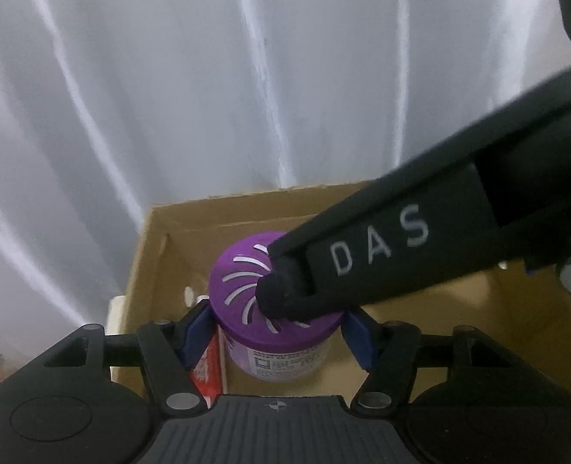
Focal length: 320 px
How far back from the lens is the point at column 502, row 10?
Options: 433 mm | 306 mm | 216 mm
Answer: 216 mm
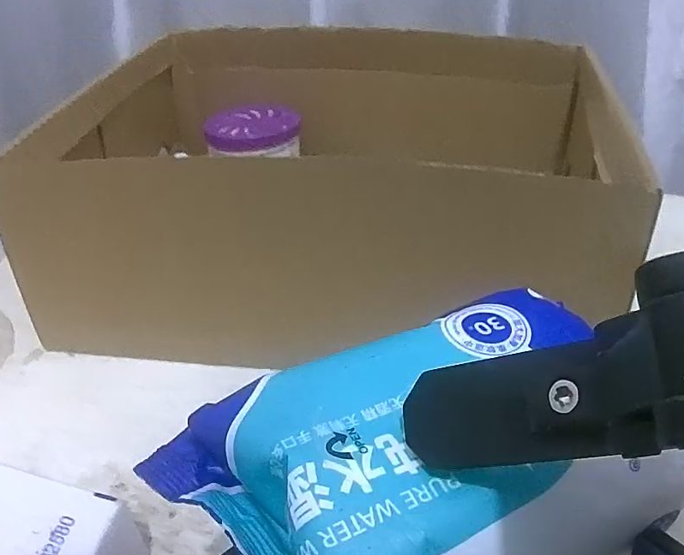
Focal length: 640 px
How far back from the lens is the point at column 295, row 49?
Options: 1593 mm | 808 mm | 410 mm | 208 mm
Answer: 410 mm
